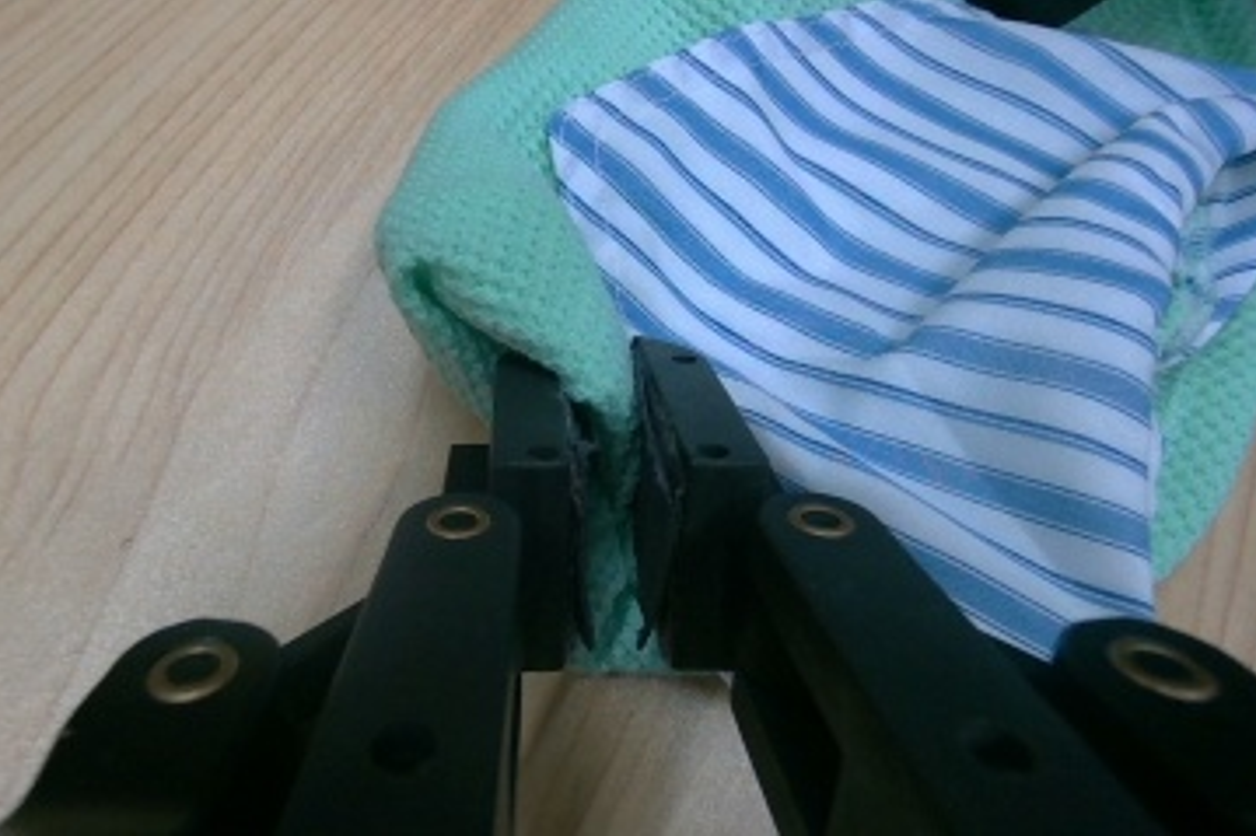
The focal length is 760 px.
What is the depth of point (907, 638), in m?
0.057
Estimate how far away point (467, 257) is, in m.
0.091
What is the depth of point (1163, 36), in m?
0.153
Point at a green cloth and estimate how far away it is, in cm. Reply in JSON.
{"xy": [488, 267], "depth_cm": 9.1}
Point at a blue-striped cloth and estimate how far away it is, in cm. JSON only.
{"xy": [904, 194], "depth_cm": 11.9}
